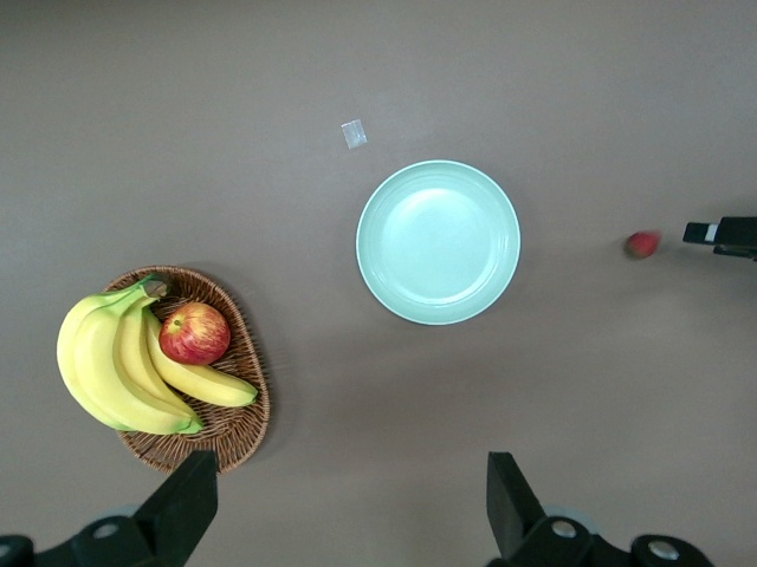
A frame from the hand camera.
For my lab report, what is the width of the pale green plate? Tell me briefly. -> Close to 19.8 cm.
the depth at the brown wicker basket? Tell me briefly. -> 58.8 cm, roughly.
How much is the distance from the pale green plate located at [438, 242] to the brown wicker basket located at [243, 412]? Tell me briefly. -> Straight line: 33.1 cm.
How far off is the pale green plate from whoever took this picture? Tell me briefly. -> That's 57.1 cm.
